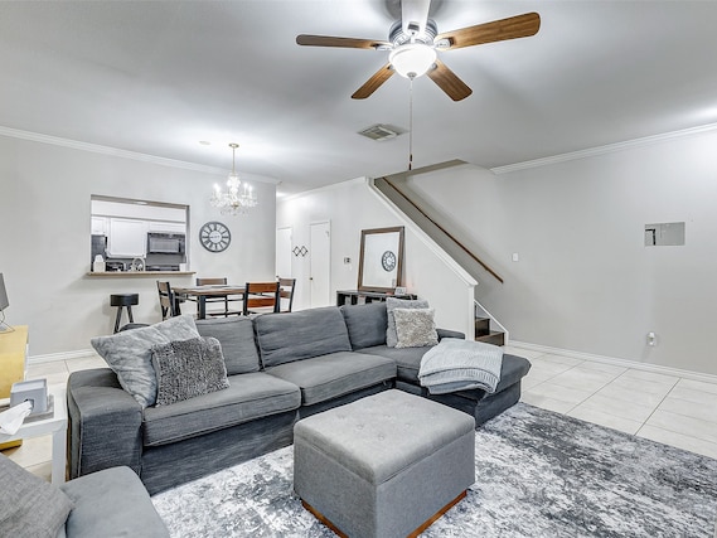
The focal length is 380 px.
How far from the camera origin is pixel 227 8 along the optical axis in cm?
217

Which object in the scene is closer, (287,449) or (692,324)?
(287,449)

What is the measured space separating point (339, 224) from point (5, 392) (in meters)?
5.42

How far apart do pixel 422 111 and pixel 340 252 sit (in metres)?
3.95

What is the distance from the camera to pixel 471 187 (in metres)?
5.92

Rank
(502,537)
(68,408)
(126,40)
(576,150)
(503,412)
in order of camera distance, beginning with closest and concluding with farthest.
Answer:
(502,537), (68,408), (126,40), (503,412), (576,150)

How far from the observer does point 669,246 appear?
159 inches

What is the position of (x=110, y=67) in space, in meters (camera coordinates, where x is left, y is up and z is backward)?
(1.85, 1.51, -2.88)

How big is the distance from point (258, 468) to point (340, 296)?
4.66 m

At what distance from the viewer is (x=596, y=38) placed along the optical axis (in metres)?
2.33

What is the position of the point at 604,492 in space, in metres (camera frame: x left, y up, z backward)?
(-1.33, -1.20, -1.97)

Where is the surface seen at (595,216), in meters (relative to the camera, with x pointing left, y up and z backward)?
(-2.97, 0.66, -4.58)

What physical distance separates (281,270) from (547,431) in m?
7.21

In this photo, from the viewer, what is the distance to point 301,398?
2.45m

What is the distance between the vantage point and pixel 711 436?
2.62 m

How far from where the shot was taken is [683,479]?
2083mm

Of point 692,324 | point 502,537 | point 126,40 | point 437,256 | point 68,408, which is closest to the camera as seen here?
point 502,537

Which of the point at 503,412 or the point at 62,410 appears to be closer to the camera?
the point at 62,410

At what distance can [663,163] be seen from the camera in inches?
160

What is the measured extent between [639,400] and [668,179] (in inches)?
97.0

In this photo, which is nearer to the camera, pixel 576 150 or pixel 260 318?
pixel 260 318

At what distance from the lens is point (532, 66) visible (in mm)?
2689

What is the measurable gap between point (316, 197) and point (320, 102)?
14.5ft
